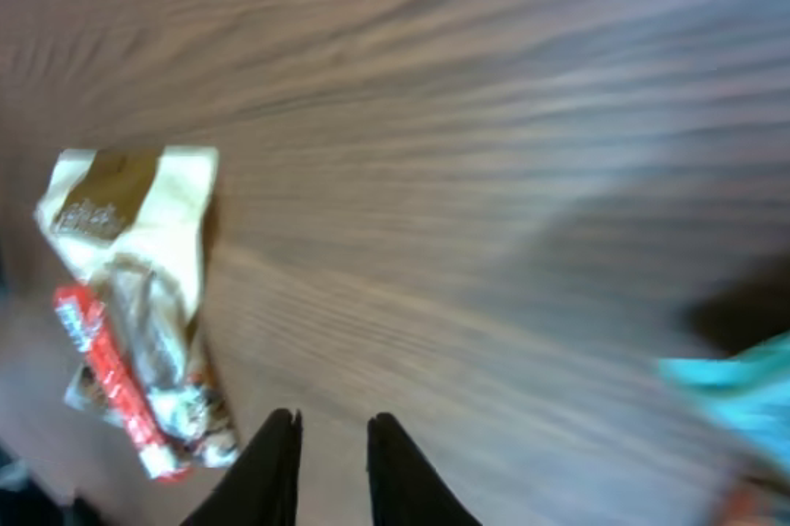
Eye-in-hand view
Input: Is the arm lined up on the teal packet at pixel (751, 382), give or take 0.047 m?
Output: No
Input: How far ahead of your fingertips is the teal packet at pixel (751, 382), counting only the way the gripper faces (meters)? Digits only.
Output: 0.029
